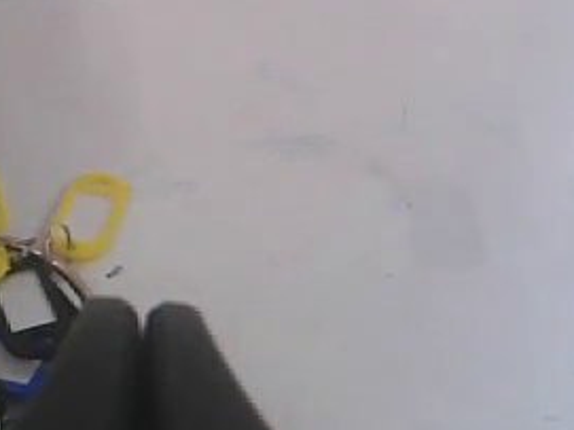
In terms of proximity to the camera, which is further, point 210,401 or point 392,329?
point 392,329

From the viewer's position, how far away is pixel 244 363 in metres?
0.332

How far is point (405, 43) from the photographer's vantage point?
1.599 feet

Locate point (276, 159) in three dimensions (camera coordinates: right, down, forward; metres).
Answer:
(-0.004, -0.021, 0.408)

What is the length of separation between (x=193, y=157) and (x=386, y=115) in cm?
8.9

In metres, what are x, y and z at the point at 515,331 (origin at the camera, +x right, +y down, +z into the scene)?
(0.073, 0.037, 0.361)

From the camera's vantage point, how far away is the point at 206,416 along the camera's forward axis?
0.093 meters

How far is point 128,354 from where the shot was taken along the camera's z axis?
10.2cm

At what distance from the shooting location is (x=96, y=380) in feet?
0.315

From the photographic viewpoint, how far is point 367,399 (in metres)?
0.329

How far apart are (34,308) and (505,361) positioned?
0.149 metres

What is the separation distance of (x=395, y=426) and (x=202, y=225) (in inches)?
3.85

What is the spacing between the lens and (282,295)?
1.167 ft

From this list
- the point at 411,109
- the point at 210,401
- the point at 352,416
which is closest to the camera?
the point at 210,401

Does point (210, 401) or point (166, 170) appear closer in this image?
point (210, 401)

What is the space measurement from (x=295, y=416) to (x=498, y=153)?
163mm

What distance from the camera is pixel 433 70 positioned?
472 millimetres

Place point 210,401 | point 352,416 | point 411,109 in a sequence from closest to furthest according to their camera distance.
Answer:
point 210,401, point 352,416, point 411,109

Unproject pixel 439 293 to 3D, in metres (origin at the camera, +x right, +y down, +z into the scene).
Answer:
(0.050, 0.026, 0.369)

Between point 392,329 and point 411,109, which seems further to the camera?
point 411,109

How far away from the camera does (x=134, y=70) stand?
438 millimetres

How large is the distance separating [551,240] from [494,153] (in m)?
0.050

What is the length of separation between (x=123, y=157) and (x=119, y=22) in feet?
0.322
